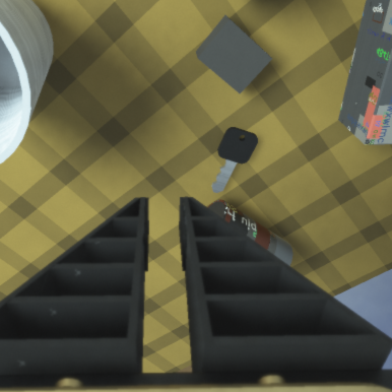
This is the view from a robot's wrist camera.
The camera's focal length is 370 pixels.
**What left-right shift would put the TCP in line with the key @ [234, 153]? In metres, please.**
0.047 metres right

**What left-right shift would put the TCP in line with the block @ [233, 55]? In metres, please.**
0.037 metres right

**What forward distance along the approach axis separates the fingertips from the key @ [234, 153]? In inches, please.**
approximately 4.3 inches

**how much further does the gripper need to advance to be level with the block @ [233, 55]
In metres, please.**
approximately 0.097 metres

